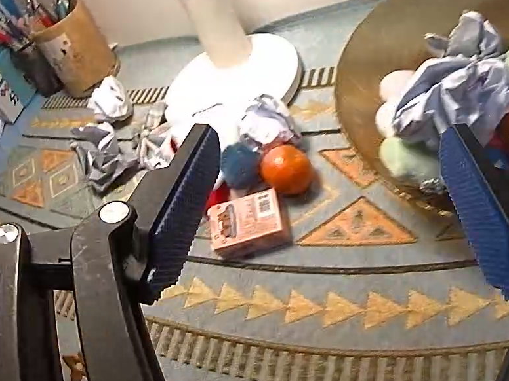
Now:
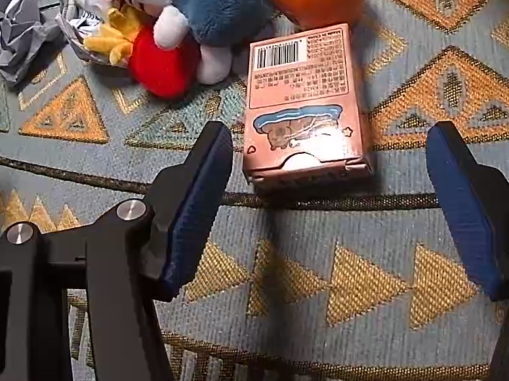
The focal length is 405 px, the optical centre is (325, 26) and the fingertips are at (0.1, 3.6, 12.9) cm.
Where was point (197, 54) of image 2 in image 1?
[227, 192]
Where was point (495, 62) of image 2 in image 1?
[384, 206]
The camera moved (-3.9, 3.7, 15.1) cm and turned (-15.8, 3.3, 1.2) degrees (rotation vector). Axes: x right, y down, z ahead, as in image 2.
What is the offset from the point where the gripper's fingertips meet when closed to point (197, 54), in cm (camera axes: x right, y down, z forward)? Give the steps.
Match in image 1: (227, 192)
Lens distortion: too large to triangulate
Depth ≈ 17.0 cm
Right of the camera ≈ -5.6 cm
Down from the camera ≈ 1.3 cm
From the fingertips = (right, down, depth) - fingertips = (-5.6, 1.3, 17.0) - (0.1, 3.6, 12.9) = (-5.7, -2.3, 4.1) cm
Between the fingers? no
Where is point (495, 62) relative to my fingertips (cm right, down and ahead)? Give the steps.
Match in image 1: (384, 206)
Lens distortion: large, but it mostly cancels out here
With the camera's turn undone = (384, 206) rotated by (15.8, -3.3, -1.2) degrees = (359, 82)
Disparity in x = 359 - 495 = -136 px
Pixels from centre = 359 - 325 = 34 px
Depth = (focal length × move right - pixels from centre × move ahead) / disparity = (405 × (-3.9) - 34 × 15.1) / (-136) = (-1579.5 - 513.4) / (-136) = -2092.9 / (-136) = 15.4 cm
Right of the camera ≈ 6.9 cm
Down from the camera ≈ 1.5 cm
From the fingertips = (right, down, depth) - fingertips = (6.9, 1.5, 15.4) - (0.1, 3.6, 12.9) = (6.8, -2.1, 2.5) cm
Between the fingers? no
